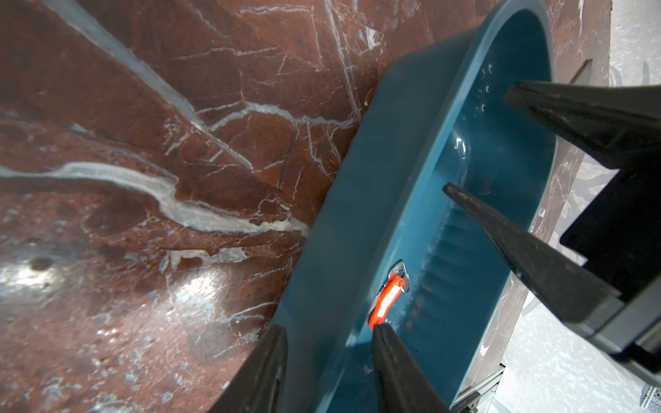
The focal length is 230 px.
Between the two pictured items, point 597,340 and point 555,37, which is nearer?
point 597,340

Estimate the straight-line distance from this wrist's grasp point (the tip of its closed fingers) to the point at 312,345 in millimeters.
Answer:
8

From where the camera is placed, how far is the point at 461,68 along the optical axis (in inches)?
3.30

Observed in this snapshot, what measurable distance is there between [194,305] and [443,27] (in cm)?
22.8

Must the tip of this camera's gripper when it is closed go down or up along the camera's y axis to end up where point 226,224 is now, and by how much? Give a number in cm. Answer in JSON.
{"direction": "up", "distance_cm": 4.2}

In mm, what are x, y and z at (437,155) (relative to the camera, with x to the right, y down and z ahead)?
(39, -17, 83)

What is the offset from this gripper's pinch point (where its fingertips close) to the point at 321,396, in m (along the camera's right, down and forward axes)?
(-0.003, 0.012, -0.015)

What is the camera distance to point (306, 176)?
13.1 cm

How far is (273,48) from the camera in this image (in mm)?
105

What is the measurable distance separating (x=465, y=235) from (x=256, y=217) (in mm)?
184

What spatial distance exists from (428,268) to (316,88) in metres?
0.181

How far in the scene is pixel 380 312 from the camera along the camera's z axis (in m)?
0.197

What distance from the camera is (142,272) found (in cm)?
9.6

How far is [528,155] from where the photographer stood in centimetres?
17.9

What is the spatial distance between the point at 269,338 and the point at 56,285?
7.8 centimetres

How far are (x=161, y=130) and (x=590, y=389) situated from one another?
3.195 feet

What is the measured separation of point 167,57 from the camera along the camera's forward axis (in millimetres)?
85

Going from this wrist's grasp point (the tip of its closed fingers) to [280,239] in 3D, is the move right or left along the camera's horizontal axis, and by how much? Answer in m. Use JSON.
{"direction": "left", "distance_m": 0.028}

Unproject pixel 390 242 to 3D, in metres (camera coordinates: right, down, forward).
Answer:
(0.021, 0.012, 0.080)

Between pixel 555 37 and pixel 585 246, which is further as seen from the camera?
pixel 555 37

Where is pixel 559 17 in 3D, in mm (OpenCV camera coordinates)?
(281, -214, 282)

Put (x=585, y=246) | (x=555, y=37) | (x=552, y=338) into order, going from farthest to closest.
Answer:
(x=552, y=338), (x=555, y=37), (x=585, y=246)

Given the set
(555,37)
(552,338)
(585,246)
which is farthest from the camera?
(552,338)

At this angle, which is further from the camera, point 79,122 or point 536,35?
point 536,35

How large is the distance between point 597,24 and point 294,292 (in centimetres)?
60.6

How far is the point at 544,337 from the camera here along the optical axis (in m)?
0.625

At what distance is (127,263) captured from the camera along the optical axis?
93 mm
